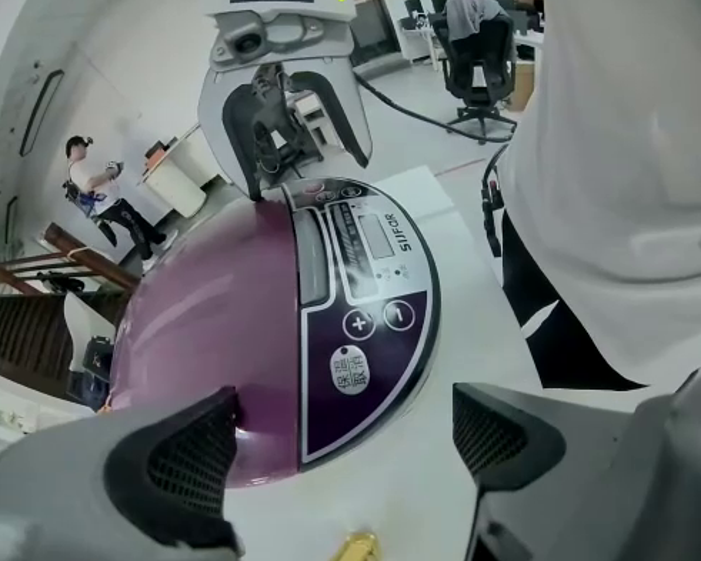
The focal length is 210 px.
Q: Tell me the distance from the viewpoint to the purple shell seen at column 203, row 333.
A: 0.093 m
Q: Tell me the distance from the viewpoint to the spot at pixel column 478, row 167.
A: 1.396 m
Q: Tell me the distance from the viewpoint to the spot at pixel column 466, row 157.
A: 1.482 m
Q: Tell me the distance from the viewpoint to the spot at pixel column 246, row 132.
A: 0.148 m
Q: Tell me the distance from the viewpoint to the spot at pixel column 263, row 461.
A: 0.078 m
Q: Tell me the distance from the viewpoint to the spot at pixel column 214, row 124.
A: 0.124 m
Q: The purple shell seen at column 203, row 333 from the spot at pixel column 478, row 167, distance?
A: 1.890 m
